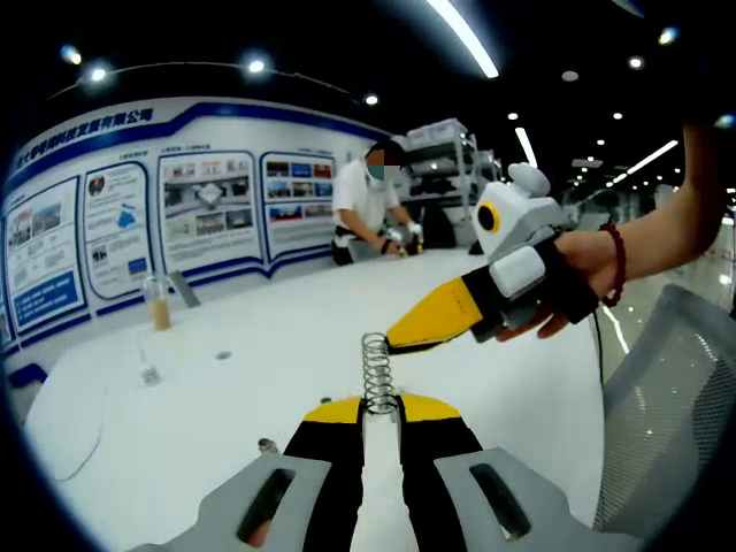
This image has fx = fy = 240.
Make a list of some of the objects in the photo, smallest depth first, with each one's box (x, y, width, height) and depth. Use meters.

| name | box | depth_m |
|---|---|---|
| small white plastic object | [489, 245, 56, 54] | 0.118 |
| small metal cylinder | [258, 438, 21, 16] | 0.148 |
| small white plastic object | [508, 163, 43, 35] | 0.161 |
| blue white poster | [159, 152, 103, 121] | 1.696 |
| metal storage shelf | [406, 141, 70, 23] | 2.243 |
| blue white poster | [261, 153, 74, 107] | 2.359 |

